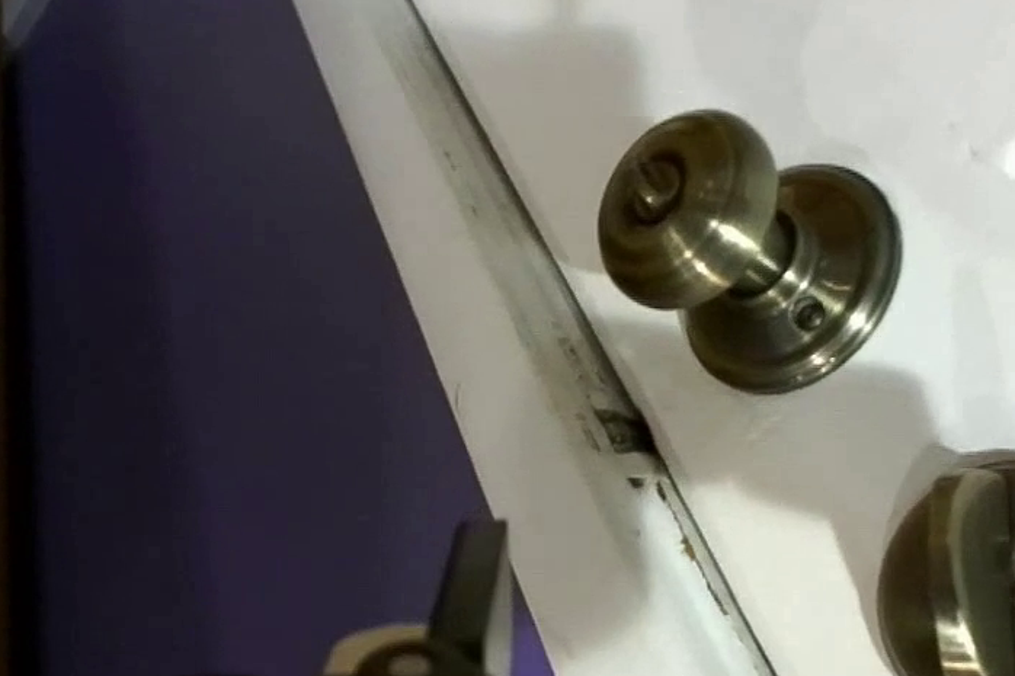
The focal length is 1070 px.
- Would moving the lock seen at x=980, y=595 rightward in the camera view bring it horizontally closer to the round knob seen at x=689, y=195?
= no
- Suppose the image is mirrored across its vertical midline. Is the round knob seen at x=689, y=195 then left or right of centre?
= left
